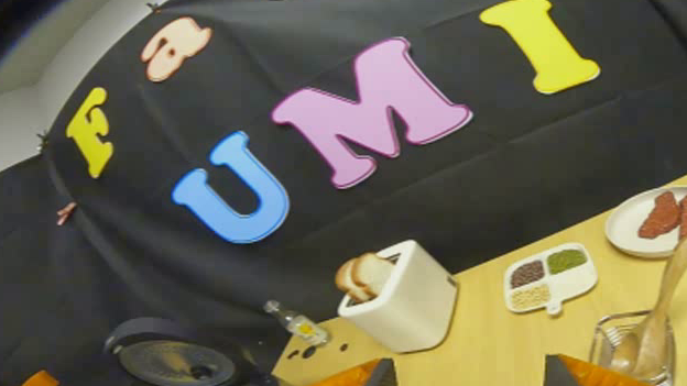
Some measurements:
Which one is closer to the lens, the point at 669,362 or the point at 230,329, in this image? Answer: the point at 669,362
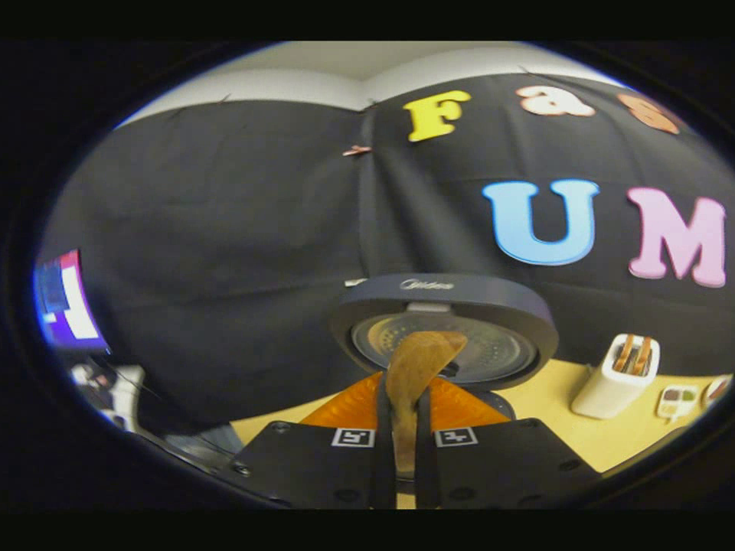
Which one is closer to the lens, the point at 265,196 or the point at 589,302, in this image? Answer: the point at 589,302
